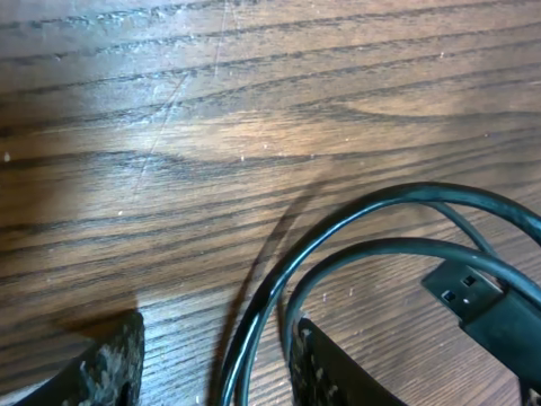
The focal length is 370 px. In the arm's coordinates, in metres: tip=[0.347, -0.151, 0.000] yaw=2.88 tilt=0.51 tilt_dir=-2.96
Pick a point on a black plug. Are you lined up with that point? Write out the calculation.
Black plug: at (475, 299)
Spot straight below the gripper: (201, 313)
Offset right in the picture ~ 0.094 m
Offset up in the picture ~ -0.006 m (measured in the arm's xy plane; from this camera angle, the point appears above the landing spot)
Picture right, in the arm's axes = (cos(yaw), sin(yaw)) = (cos(2.88), sin(2.88)) = (-0.966, 0.259)
Picture up, in the arm's axes = (-sin(yaw), cos(yaw)) = (-0.259, -0.966)
Move = offset right * picture right + offset up * picture up = 0.094 * (-0.966, 0.259) + (-0.006) * (-0.259, -0.966) = (-0.089, 0.030) m
Goal = tip + move = (0.347, -0.151) + (-0.089, 0.030) = (0.258, -0.121) m
Distance to move = sqrt((-0.089)**2 + 0.030**2) = 0.094 m
Lined up (within 0.02 m)? 0.094 >= 0.02, so no
